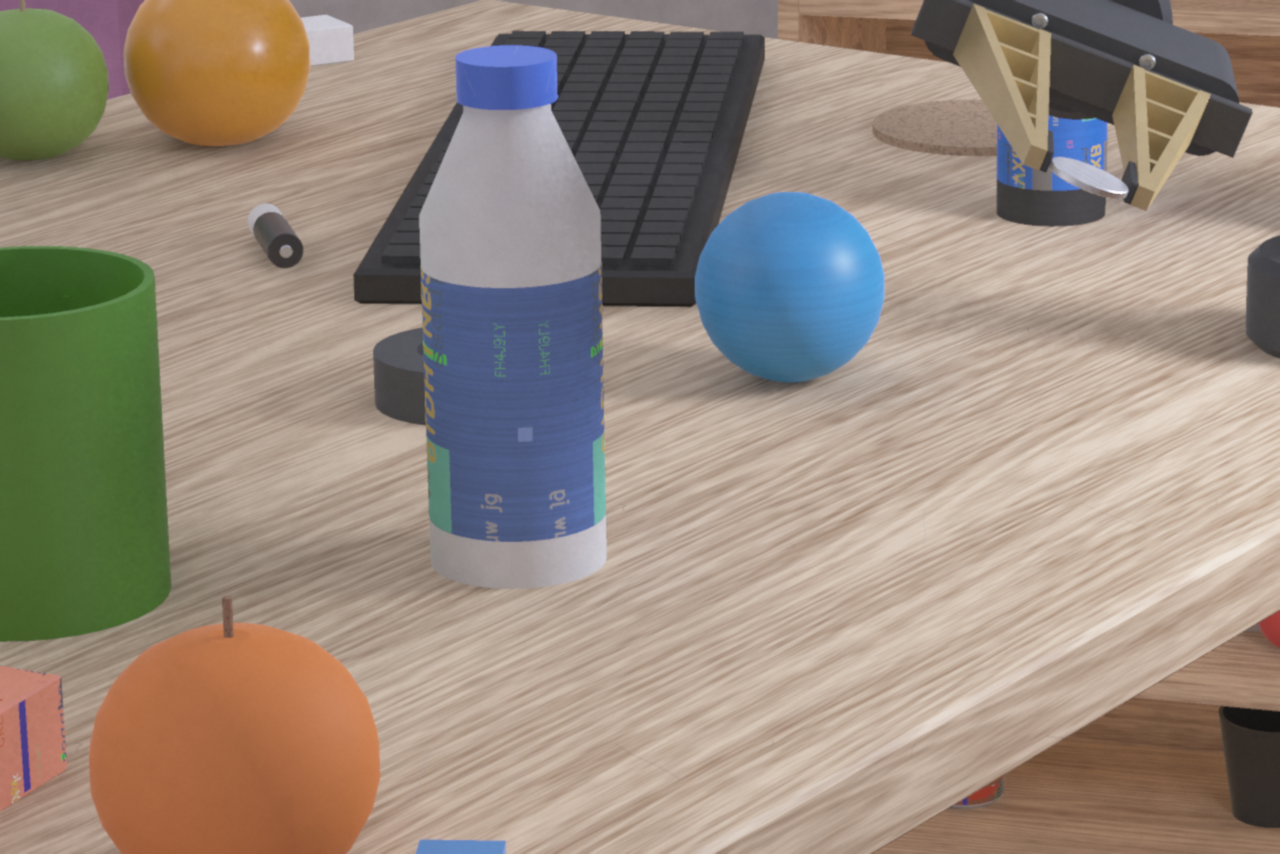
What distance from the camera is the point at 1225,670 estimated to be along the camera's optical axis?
2831 millimetres

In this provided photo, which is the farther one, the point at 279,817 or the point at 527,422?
the point at 527,422

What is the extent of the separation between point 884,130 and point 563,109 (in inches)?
5.58

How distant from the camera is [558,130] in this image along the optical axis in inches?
46.42

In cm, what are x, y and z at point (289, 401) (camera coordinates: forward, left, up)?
(138.4, 12.2, 0.9)

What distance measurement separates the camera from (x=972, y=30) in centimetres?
115.1

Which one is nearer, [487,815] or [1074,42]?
[487,815]

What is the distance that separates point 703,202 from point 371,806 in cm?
64.1

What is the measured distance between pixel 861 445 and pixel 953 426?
0.124 feet

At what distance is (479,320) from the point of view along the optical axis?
1173 mm

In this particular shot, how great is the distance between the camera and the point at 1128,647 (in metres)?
1.173

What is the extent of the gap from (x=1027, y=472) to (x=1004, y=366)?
12.1 cm

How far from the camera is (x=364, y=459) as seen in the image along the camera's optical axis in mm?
1320

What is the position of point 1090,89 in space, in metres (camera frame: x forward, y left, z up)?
(1.165, -0.132, 0.099)

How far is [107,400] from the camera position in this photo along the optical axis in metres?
1.151

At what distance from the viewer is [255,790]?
0.947m

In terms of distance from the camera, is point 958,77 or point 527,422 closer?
point 527,422
